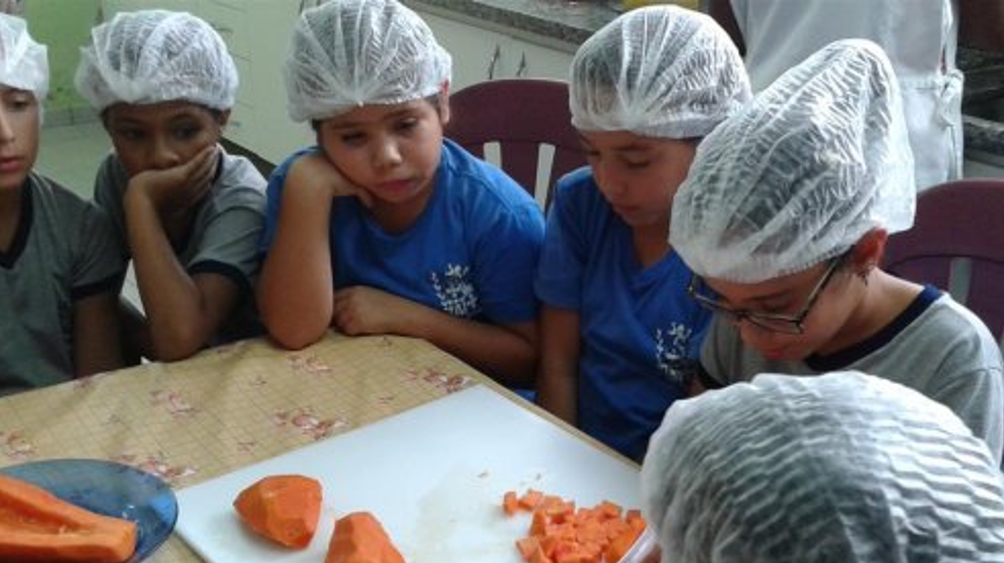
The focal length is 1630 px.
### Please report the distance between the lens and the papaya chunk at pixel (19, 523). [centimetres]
approx. 142.3 centimetres

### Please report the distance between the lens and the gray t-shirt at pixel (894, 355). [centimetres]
approx. 150.5 centimetres

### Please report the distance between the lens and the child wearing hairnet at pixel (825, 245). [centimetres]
approx. 142.0 centimetres

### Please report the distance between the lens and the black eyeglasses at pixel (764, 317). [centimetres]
approx. 147.1 centimetres

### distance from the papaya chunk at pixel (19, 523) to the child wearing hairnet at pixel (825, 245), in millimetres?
approx. 744 millimetres

